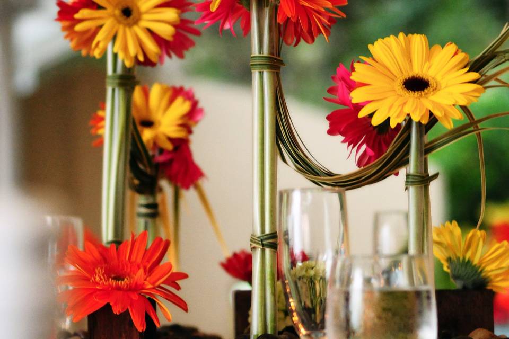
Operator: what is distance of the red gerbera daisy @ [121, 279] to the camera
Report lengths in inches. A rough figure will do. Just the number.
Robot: 29
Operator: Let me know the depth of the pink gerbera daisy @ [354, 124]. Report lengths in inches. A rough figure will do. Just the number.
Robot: 30
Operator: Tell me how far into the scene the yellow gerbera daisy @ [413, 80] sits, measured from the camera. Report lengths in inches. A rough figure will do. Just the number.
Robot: 28
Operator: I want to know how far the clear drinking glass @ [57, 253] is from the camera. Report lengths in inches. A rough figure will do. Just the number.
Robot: 30
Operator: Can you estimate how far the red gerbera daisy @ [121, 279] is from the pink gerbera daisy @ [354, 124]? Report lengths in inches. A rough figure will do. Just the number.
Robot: 9
